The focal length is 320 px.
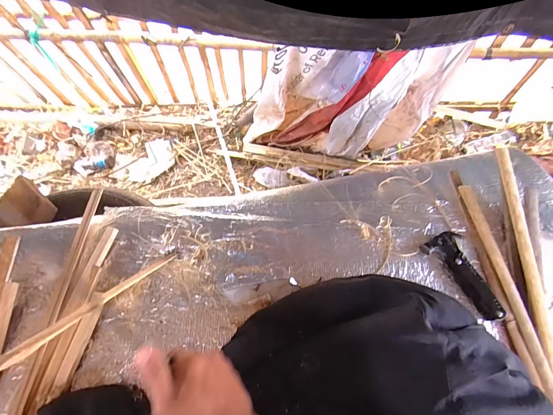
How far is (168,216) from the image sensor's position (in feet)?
1.945

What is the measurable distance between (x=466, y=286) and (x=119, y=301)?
0.584m

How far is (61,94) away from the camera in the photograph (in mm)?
1487

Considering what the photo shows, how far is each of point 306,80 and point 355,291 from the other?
0.764 metres

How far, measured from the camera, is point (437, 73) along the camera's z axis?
102.3 cm

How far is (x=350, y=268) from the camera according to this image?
55.4cm

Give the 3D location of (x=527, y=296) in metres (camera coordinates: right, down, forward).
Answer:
(0.438, 0.155, 0.554)

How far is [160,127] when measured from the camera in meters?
1.424

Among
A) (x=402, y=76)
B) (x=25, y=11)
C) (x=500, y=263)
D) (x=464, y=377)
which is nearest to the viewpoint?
(x=464, y=377)

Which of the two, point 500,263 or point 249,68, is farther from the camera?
point 249,68

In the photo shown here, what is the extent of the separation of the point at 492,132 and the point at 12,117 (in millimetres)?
2257

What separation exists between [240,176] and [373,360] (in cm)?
98.9

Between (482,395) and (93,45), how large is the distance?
4.726 ft

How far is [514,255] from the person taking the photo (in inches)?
22.63

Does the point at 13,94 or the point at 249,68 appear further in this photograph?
the point at 13,94

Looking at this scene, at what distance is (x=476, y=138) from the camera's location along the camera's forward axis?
1.366 metres

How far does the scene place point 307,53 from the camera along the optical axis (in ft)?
2.939

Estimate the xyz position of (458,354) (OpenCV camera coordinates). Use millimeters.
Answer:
(214, 172, 374)

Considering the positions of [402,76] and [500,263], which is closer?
[500,263]

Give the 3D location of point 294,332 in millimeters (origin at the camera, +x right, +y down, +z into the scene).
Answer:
(27, 191, 486)

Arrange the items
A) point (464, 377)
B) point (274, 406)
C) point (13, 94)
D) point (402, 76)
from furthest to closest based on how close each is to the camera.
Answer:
point (13, 94) → point (402, 76) → point (274, 406) → point (464, 377)

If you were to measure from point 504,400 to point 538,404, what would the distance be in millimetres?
55

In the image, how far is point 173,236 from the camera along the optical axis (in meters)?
0.571
